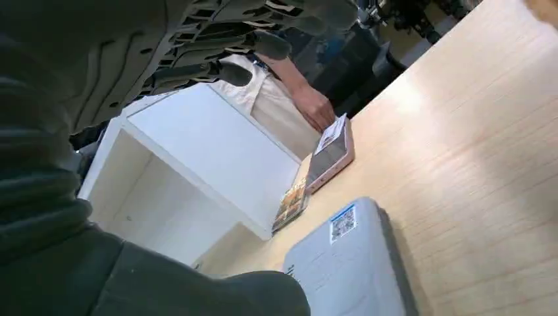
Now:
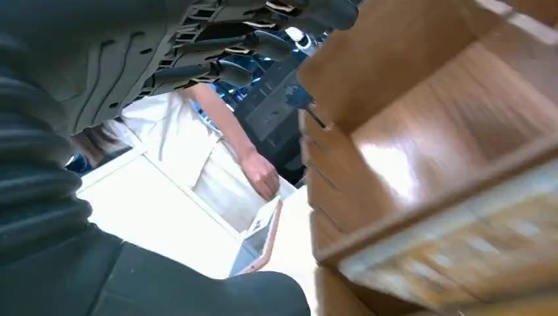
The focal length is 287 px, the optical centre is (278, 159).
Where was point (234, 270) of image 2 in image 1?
[311, 179]
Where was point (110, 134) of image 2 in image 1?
hidden
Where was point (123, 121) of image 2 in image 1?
hidden
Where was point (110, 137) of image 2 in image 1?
hidden
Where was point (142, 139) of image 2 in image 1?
hidden
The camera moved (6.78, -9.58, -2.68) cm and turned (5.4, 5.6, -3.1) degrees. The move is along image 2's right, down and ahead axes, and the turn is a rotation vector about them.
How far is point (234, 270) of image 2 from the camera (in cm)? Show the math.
In image 1: (311, 179)
Lens distortion: small
Corrected for the turn = (311, 179) rotated by (-5.4, -5.6, 3.1) degrees = (281, 207)
Parallax in y = 207 − 270 = -63 px
Pixels from centre = 207 − 159 = 48 px
Depth = (focal length × move down − pixels from centre × move ahead) / parallax = (287 × (-9.58) − 48 × (-2.68)) / (-63) = (-2749.46 − (-128.64)) / (-63) = -2620.82 / (-63) = 41.6 cm
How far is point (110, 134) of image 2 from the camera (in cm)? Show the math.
In image 1: hidden, so can't triangulate
Depth ≈ 70.5 cm
